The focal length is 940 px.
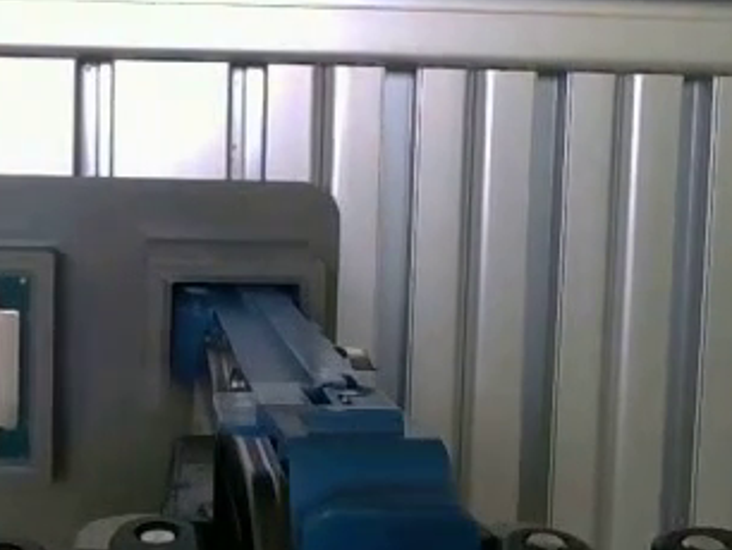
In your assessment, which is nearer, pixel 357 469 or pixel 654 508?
pixel 357 469

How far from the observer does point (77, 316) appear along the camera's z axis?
0.23 metres

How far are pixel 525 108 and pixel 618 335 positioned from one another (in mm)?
67

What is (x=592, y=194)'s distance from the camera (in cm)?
26.2

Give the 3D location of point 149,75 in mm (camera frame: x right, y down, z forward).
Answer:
(-56, -51, 234)

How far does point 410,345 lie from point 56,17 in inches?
4.99

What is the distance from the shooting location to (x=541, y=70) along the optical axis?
0.838 feet

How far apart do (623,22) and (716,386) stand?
0.10m

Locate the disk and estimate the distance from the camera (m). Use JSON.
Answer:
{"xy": [321, 522], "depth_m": 0.103}

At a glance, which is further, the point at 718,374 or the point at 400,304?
the point at 718,374

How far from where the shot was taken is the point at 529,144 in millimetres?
256

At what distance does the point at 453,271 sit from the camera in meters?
0.26

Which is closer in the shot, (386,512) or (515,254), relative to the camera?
(386,512)

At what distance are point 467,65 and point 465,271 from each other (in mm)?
55

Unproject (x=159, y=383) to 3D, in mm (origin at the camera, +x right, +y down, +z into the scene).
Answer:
(-51, 27, 229)

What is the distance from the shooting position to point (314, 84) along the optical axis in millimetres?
243

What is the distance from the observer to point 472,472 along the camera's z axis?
10.51 inches

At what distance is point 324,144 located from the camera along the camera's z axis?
246 millimetres
